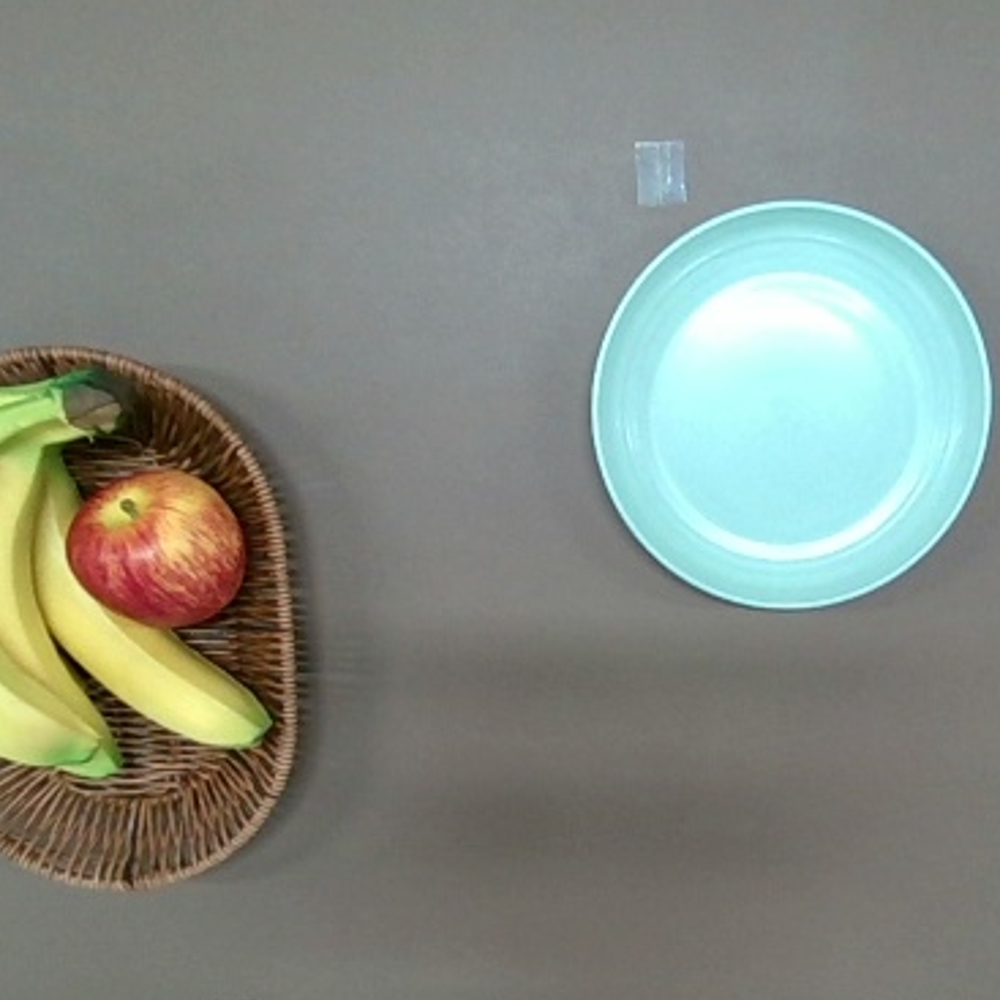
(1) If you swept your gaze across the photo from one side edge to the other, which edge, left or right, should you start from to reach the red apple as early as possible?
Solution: left
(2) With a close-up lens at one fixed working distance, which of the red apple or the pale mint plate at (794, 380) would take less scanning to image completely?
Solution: the red apple
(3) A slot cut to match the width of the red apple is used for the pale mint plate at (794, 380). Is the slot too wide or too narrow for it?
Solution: too narrow
